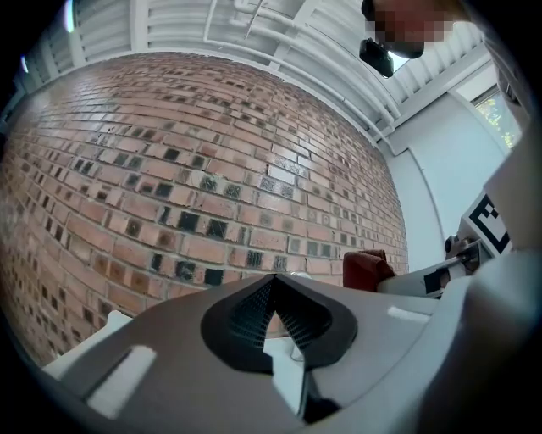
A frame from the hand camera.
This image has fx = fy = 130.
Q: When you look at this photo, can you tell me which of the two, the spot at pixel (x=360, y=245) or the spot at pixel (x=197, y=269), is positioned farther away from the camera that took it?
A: The spot at pixel (x=360, y=245)
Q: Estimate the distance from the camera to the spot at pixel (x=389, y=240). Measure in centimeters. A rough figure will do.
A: 73 centimetres
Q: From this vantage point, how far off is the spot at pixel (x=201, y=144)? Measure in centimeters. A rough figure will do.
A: 36 centimetres
